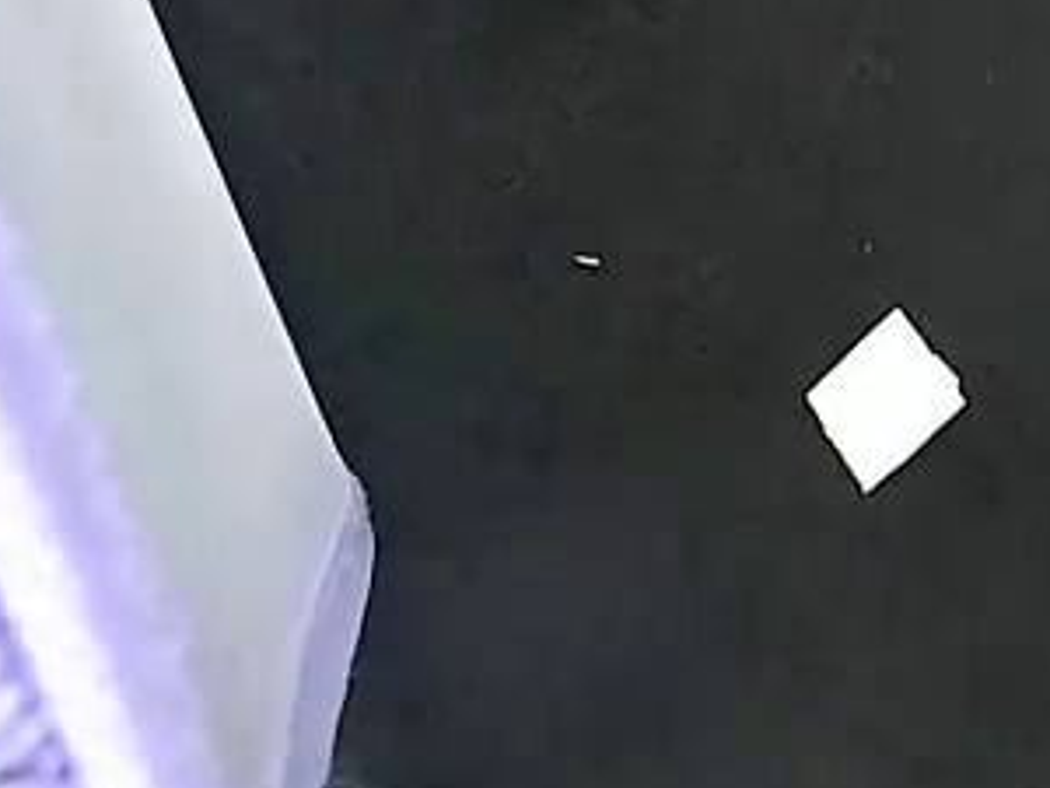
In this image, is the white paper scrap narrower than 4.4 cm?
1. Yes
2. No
1. Yes
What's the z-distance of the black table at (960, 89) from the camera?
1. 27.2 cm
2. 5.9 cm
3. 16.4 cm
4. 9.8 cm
1. 27.2 cm
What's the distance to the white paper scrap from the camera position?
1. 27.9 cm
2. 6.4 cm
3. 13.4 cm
1. 27.9 cm
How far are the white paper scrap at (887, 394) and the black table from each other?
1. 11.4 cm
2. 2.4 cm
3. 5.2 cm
3. 5.2 cm
